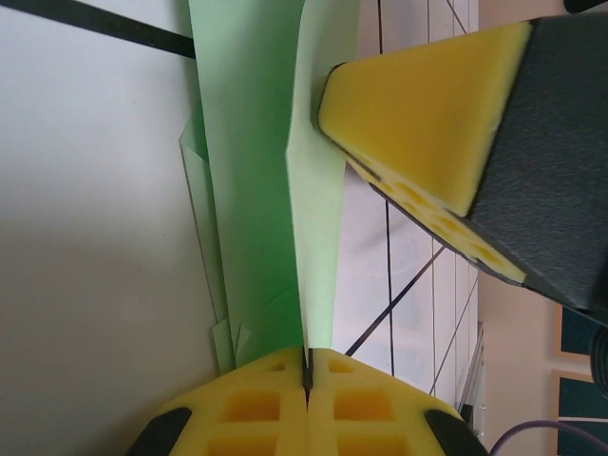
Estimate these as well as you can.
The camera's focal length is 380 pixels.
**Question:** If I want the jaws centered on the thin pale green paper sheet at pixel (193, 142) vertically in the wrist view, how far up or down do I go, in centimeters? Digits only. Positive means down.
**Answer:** -5.4

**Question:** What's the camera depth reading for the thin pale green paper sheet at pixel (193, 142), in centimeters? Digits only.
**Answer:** 7.9

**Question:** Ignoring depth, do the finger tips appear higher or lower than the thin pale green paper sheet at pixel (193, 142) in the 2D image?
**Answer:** lower

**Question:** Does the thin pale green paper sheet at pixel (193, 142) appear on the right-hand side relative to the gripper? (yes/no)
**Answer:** no

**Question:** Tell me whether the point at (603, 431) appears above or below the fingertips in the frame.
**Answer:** below

